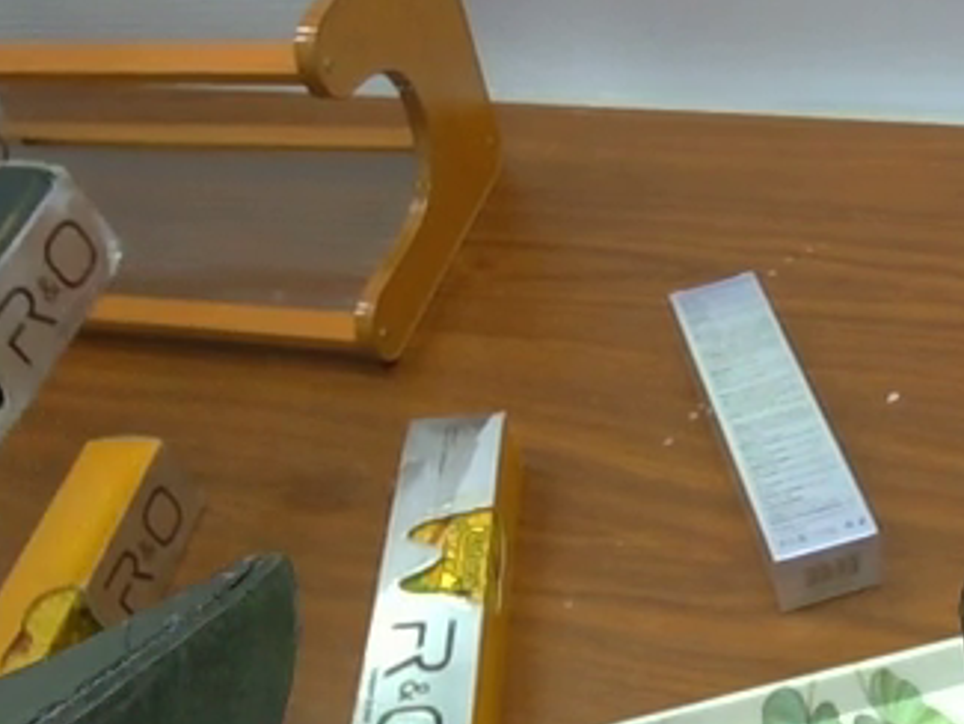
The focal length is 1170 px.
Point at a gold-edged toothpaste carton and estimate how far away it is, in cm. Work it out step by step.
Location: (425, 722)
Edges: (372, 624), (502, 636)
Size in the image = √((502 - 372)² + (636 - 624)²) = 131 px
Actual size ≈ 5.1 cm
Depth = focal length · actual size / size in the image = 1170 · 5.1 / 131 = 45.5 cm
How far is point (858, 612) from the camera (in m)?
0.479
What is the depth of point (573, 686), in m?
0.477
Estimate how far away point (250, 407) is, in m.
0.620
